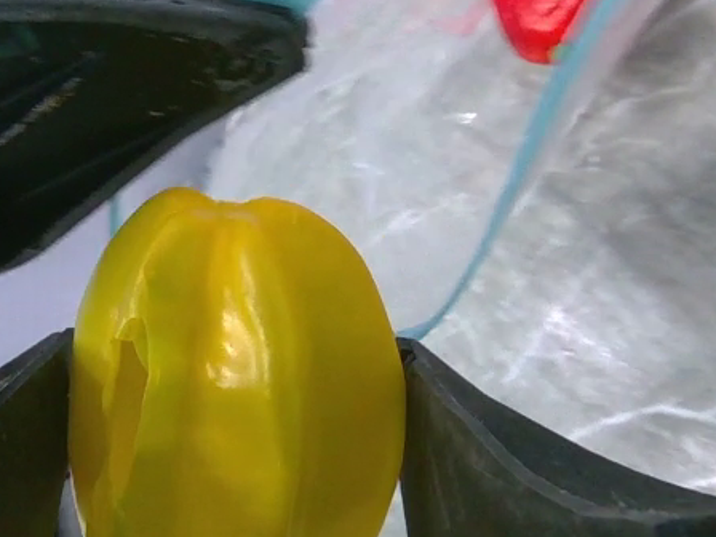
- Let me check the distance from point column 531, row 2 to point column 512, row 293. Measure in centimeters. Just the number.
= 12.7
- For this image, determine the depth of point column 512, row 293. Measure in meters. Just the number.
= 0.334
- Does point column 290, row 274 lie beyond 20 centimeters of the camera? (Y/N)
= N
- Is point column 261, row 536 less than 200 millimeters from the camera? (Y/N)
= Y
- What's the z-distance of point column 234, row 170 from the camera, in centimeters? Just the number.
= 52.8
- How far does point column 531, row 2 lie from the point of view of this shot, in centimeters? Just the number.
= 28.4
